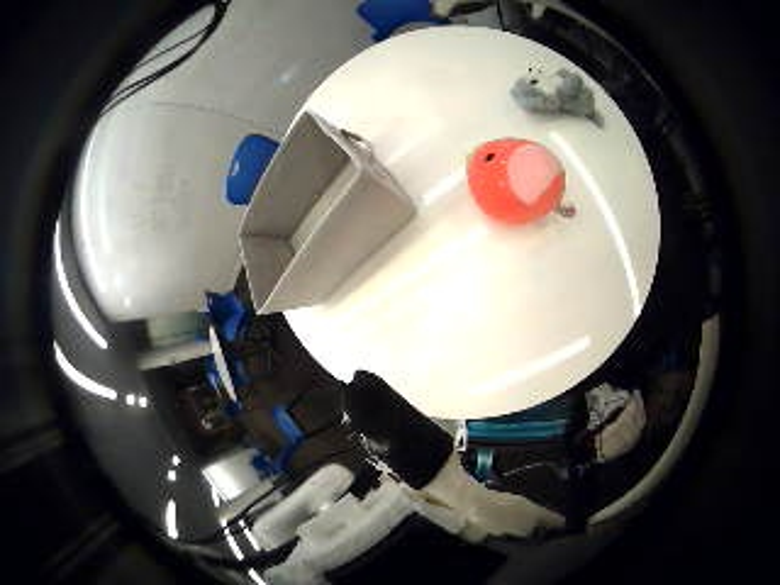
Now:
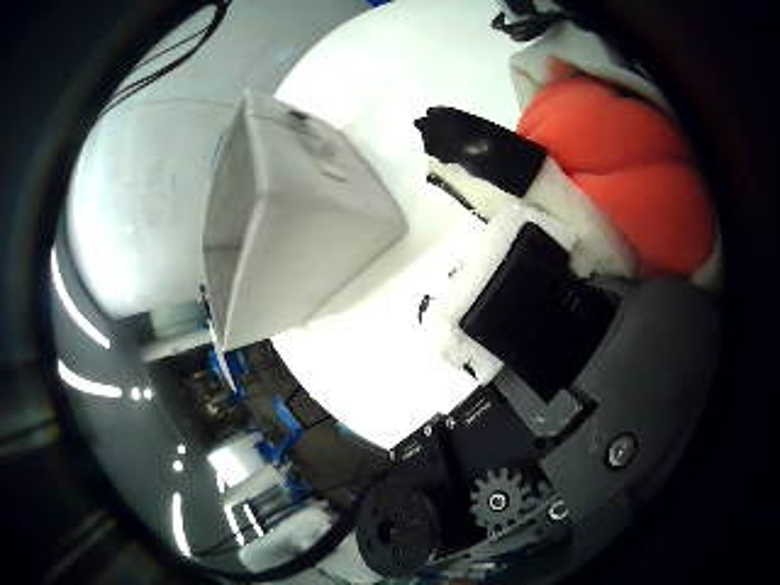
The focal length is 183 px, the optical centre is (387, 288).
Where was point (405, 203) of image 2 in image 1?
[415, 197]
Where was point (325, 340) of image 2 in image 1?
[348, 309]
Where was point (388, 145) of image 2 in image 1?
[402, 160]
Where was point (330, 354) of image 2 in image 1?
[351, 322]
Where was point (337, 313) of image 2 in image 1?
[361, 283]
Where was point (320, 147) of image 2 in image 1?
[366, 157]
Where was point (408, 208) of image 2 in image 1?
[416, 201]
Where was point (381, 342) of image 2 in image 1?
[398, 299]
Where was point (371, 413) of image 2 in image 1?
[387, 372]
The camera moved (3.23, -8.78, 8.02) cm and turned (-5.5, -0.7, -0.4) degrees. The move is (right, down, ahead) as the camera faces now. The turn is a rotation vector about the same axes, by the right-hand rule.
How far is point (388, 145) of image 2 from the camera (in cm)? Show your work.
In image 1: (402, 160)
Lens distortion: too large to triangulate
Depth ≈ 20.0 cm
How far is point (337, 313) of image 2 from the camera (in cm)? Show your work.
In image 1: (361, 283)
Lens distortion: small
Corrected for the turn = (361, 283) rotated by (5.5, 0.7, 0.4) degrees = (363, 265)
Shift in y = 265 - 313 = -48 px
Pixels from centre = 265 - 288 = -23 px
Depth = (focal length * move down - pixels from centre * move ahead) / shift = (183 * (-8.78) - (-23) * 8.02) / (-48) = (-1606.74 - (-184.46)) / (-48) = -1422.28 / (-48) = 29.6 cm
